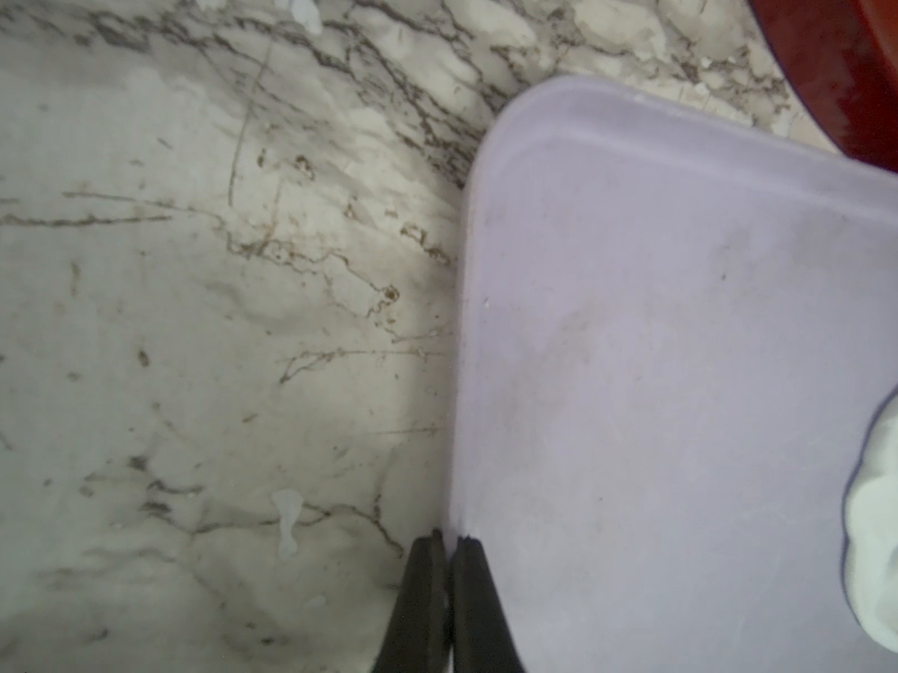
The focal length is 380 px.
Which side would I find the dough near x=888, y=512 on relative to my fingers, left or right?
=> Right
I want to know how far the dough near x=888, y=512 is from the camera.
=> 14.6 cm
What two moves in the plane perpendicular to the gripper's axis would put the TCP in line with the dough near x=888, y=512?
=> Right: 17.3 cm, down: 3.3 cm
